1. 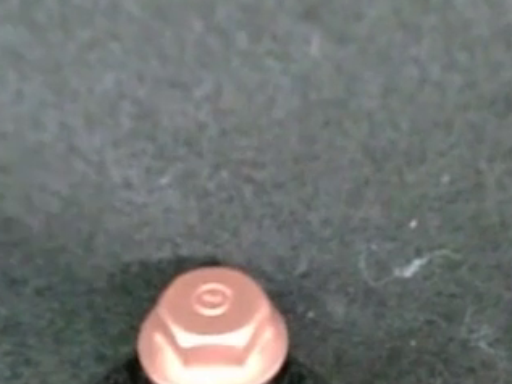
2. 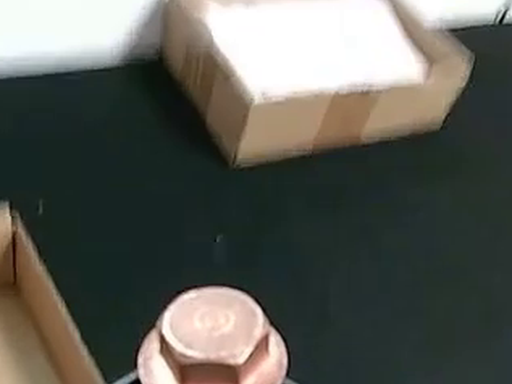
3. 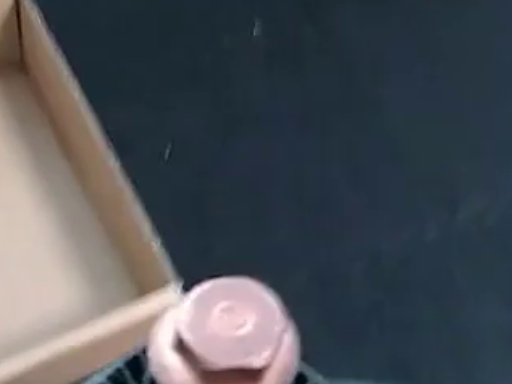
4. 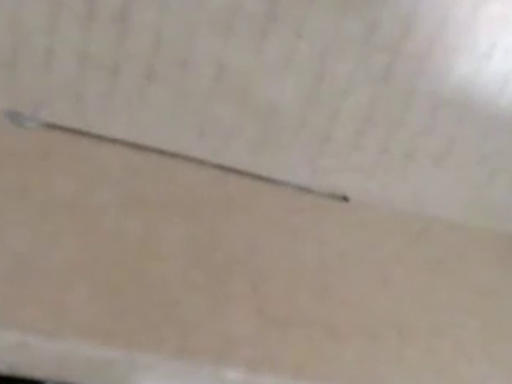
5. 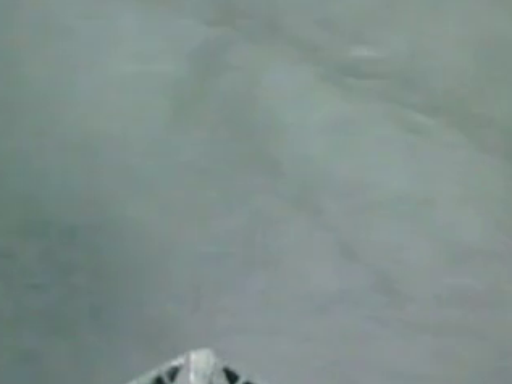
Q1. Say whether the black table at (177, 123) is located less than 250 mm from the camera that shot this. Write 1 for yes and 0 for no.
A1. 1

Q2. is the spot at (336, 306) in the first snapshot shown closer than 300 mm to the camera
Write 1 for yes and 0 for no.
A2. 1

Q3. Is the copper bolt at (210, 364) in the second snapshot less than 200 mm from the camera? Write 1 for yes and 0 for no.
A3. 1

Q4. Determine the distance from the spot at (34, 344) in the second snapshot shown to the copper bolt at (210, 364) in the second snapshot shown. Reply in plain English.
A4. roughly 258 mm

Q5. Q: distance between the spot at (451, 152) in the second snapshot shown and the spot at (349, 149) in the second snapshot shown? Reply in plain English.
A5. 83 mm or so.

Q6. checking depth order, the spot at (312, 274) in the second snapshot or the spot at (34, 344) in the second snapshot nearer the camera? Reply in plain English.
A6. The nearer one is the spot at (34, 344) in the second snapshot.

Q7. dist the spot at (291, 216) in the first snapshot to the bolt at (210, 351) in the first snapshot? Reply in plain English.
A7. ~24 mm

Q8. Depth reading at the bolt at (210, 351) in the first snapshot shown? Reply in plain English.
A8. Approximately 106 mm.

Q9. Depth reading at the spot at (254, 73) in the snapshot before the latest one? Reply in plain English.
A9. 102 mm or so.

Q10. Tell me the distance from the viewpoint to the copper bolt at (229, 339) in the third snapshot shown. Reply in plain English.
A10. About 104 mm from the camera.

